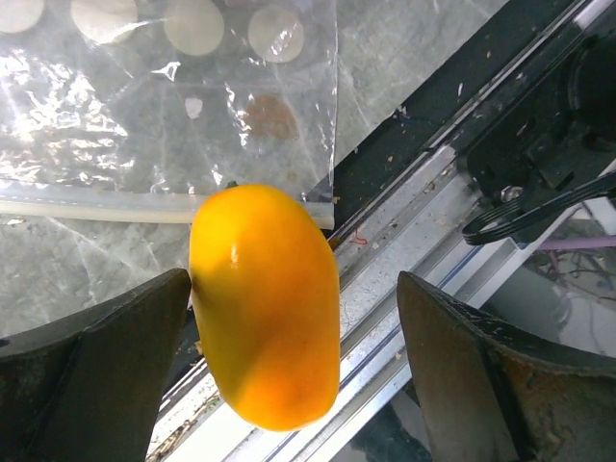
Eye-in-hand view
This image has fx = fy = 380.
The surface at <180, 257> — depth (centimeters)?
About 19.5 cm.
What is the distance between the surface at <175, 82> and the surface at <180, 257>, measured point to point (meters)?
About 0.089 m.
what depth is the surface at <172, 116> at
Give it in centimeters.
About 18.9 cm.
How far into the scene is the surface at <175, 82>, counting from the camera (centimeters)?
About 18.8 cm.
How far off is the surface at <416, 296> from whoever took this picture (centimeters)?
About 12.2 cm.
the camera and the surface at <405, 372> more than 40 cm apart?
No.
